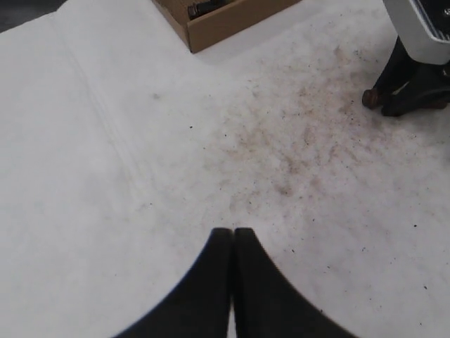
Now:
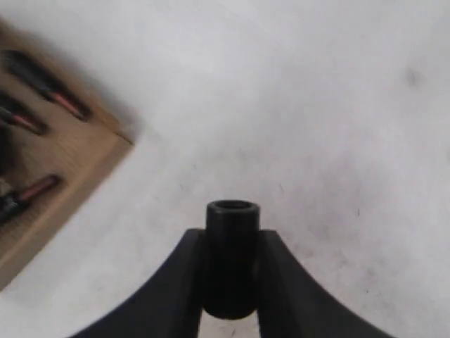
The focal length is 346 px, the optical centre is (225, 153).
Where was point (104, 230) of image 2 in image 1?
[254, 35]
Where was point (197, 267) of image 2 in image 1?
on the gripper
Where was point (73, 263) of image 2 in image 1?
[229, 49]
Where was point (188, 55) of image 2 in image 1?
out of view
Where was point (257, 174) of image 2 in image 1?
[374, 21]
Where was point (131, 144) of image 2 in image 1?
out of view
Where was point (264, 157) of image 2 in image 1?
[381, 13]
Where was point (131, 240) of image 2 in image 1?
[272, 44]
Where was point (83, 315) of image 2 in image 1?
[229, 77]
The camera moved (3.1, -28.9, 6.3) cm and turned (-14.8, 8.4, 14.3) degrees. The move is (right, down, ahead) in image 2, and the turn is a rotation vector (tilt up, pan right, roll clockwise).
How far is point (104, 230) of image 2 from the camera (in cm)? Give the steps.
Match in image 1: (254, 35)
Lens distortion: small
Without the rotation = (254, 35) rotated by (14.8, -8.4, -14.3) degrees = (157, -75)
Disparity in y = -75 − 230 = -305 px
Pixels from centre = -75 − 153 = -228 px
Depth = (focal length × move down − pixels from centre × move ahead) ÷ disparity = (346 × (-28.9) − (-228) × 6.3) ÷ (-305) = (-9999.4 − (-1436.4)) ÷ (-305) = -8563 ÷ (-305) = 28.1 cm
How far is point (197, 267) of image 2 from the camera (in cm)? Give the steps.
Match in image 1: it moves with the camera, so can't triangulate
Depth ≈ 8.9 cm
